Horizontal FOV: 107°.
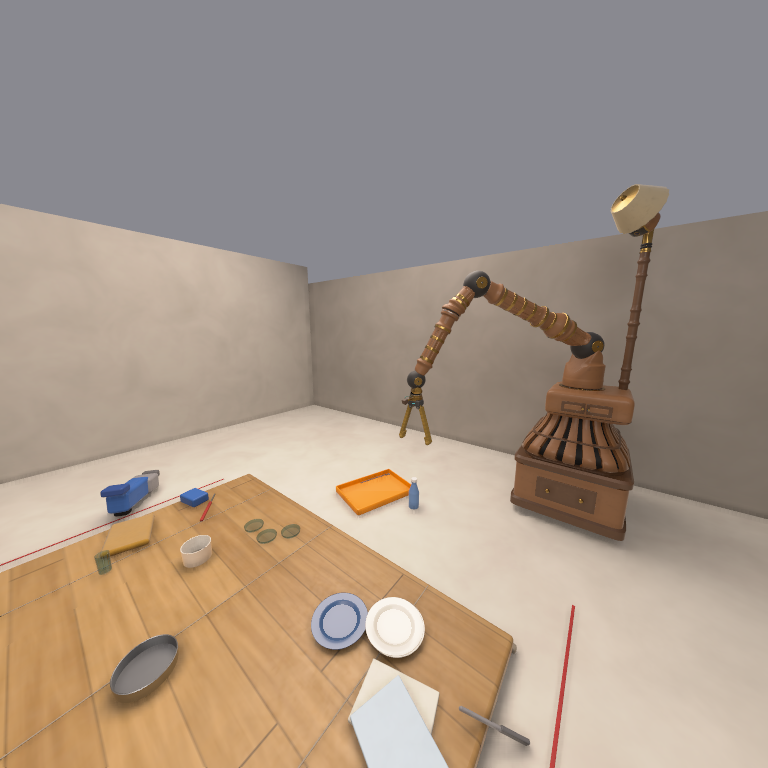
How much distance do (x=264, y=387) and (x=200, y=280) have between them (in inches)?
49.20

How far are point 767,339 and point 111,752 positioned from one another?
116.08 inches

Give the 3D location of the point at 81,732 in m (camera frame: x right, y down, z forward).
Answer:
(-0.743, 0.856, 0.695)

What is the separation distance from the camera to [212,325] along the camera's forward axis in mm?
2806

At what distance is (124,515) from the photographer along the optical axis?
5.160ft

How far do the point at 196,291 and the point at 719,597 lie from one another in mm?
3843

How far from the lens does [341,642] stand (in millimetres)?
882

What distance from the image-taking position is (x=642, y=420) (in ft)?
5.944

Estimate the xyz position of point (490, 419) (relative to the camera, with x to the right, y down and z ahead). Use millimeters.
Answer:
(911, 304, 2420)

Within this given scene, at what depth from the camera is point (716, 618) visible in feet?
3.342

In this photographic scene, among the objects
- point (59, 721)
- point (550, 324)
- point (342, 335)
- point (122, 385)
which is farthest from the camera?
point (342, 335)

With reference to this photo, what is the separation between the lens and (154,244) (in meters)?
2.387

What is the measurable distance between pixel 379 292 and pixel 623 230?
6.544 ft

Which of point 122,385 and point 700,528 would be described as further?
point 122,385

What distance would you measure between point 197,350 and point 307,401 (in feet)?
4.759

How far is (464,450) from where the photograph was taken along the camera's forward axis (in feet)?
7.990

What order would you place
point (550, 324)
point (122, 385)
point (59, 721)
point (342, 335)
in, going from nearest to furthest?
point (59, 721)
point (550, 324)
point (122, 385)
point (342, 335)

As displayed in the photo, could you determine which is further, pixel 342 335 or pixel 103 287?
pixel 342 335

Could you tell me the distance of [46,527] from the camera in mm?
1488

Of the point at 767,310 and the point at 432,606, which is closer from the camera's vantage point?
the point at 432,606

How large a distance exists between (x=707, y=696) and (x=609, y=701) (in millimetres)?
287

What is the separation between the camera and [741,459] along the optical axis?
1577mm

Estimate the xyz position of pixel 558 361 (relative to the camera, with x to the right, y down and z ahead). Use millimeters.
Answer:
(1264, -163, 2049)
